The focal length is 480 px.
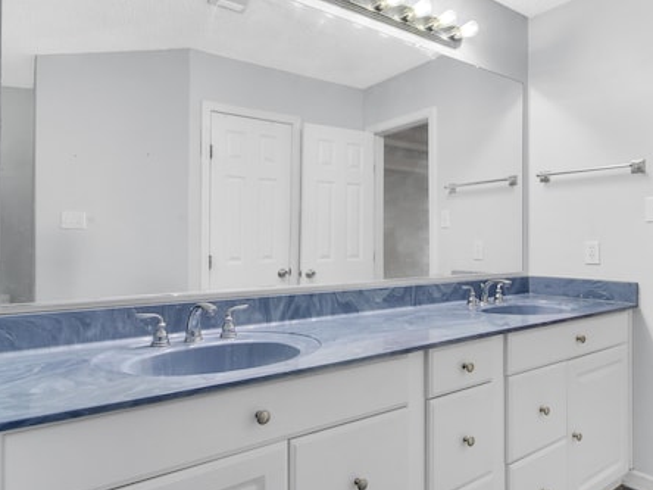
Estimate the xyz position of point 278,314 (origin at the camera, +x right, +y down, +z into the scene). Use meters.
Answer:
(-0.16, 0.24, 1.64)

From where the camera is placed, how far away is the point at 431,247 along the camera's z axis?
6.96 ft

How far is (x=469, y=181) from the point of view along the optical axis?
2.25 metres

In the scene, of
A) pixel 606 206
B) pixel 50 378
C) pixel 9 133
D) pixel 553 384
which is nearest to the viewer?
pixel 50 378

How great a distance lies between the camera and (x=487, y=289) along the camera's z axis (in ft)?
7.08

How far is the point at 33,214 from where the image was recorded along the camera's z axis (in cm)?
129

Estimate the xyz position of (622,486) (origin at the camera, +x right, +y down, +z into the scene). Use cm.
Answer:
(130, 105, 205)

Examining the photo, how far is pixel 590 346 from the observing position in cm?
183

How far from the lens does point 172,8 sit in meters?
1.47

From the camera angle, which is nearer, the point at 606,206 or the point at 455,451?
the point at 455,451

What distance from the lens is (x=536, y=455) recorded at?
162 centimetres

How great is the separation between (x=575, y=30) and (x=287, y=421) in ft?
7.35

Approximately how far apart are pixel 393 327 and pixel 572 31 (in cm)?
176

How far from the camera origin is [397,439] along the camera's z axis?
1.26 meters

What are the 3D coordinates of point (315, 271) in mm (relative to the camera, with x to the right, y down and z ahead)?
(-38, 97, 1765)

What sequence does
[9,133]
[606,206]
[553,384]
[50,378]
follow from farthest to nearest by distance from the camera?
[606,206] > [553,384] > [9,133] > [50,378]

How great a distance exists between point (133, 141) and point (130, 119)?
0.21 ft

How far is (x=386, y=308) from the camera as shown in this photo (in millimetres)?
1925

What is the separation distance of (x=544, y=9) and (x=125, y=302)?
233 centimetres

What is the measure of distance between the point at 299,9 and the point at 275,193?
0.66 meters

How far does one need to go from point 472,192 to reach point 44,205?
174cm

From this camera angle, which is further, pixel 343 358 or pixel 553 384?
pixel 553 384

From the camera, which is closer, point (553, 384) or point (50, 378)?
point (50, 378)
